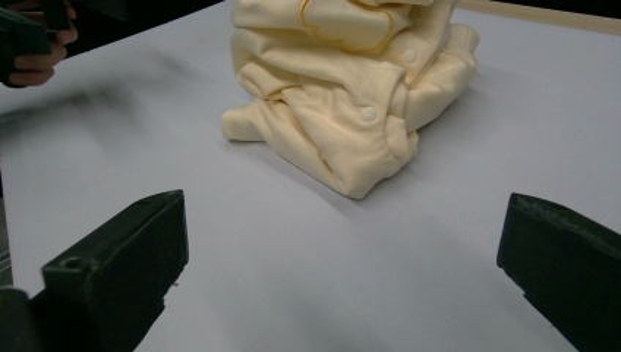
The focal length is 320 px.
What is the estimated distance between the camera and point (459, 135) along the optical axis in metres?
0.235

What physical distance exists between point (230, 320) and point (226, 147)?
0.146 m

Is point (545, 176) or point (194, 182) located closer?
point (545, 176)

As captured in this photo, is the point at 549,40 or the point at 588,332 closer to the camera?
the point at 588,332

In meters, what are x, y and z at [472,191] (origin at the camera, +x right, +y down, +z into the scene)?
(0.101, 0.010, 0.197)

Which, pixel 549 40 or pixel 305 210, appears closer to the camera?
pixel 305 210

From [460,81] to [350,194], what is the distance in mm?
112

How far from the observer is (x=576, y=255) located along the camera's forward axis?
6.8 cm

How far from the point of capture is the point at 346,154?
192 millimetres

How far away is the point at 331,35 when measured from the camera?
0.709 ft

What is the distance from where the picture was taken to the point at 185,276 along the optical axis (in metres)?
0.186

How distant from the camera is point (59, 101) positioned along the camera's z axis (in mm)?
380

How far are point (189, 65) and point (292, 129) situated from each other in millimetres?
248

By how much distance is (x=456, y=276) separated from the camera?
6.35 inches

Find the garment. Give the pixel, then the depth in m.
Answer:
(352,88), 0.195 m

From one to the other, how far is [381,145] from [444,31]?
105 millimetres

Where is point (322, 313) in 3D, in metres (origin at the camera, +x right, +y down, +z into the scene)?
(0.006, 0.068, 0.159)

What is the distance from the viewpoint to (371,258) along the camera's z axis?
0.175 metres
